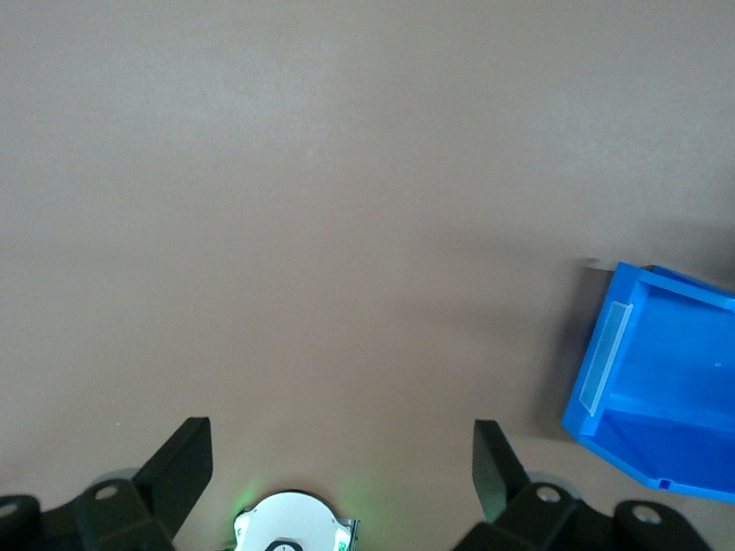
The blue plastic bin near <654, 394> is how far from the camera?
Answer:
640mm
